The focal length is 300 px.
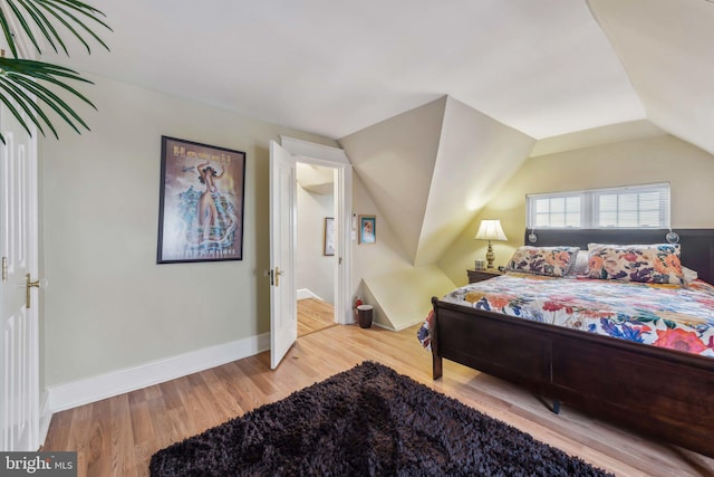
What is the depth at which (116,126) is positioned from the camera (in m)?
2.35

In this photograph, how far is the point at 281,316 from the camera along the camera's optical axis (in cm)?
299

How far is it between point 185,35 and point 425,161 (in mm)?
2269

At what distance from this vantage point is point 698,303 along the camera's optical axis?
85.2 inches

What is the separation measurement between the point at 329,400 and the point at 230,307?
136 centimetres

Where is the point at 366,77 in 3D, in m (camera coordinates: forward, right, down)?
(2.33, 0.07, -1.23)

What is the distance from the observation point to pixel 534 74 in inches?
90.4

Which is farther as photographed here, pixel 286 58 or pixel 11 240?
pixel 286 58

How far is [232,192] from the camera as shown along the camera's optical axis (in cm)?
292

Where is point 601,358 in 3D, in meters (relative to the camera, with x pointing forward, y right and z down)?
(1.90, 1.53, 0.75)

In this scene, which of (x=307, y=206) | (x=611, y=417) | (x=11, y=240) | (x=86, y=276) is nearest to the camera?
(x=11, y=240)

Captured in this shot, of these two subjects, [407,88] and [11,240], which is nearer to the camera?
[11,240]

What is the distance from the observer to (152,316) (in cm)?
254

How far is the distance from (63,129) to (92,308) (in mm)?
1319

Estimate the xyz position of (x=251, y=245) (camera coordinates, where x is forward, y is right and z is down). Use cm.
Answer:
(311, -108, 7)

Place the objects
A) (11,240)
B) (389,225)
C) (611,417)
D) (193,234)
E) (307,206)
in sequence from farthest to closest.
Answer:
1. (307,206)
2. (389,225)
3. (193,234)
4. (611,417)
5. (11,240)

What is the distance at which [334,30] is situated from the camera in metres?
1.81

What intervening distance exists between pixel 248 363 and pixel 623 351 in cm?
290

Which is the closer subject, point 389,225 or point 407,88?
point 407,88

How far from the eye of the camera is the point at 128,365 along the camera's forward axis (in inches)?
95.7

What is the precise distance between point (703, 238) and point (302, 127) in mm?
4252

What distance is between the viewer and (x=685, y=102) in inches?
84.0

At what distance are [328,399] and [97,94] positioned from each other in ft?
9.35
